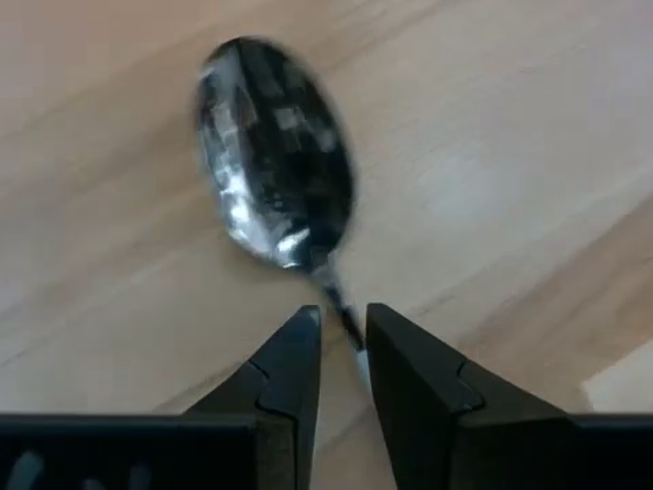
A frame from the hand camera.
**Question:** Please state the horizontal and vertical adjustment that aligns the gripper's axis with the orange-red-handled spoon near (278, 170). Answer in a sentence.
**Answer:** The in-plane displacement from the gripper axis to the orange-red-handled spoon near (278, 170) amounts to 1.8 cm left and 3.6 cm up.

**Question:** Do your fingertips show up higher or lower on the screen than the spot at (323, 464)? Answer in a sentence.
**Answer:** The fingertips are higher in the photo.

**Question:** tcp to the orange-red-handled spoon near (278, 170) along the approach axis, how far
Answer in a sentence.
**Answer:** In the pointing direction, the distance still to close between the jaws and the orange-red-handled spoon near (278, 170) is 1.4 cm.

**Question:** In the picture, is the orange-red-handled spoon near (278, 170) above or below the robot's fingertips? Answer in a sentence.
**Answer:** In the picture, the orange-red-handled spoon near (278, 170) is above the robot's fingertips.

